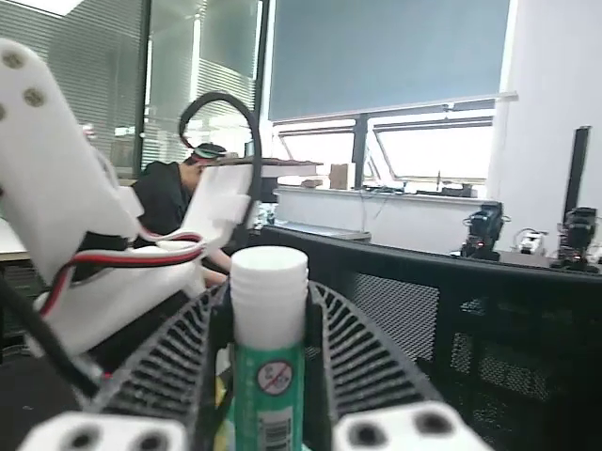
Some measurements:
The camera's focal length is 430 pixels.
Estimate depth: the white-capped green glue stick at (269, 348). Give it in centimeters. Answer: Approximately 11.8 cm.
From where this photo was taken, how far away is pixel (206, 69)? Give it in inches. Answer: Approximately 115.9 in.
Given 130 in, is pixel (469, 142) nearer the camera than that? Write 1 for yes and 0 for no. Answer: 1
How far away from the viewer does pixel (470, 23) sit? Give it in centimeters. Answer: Approximately 221.7 cm.
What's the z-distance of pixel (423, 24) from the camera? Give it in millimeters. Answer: Approximately 2380 mm.
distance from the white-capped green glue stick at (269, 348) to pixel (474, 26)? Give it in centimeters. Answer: Approximately 250.5 cm.
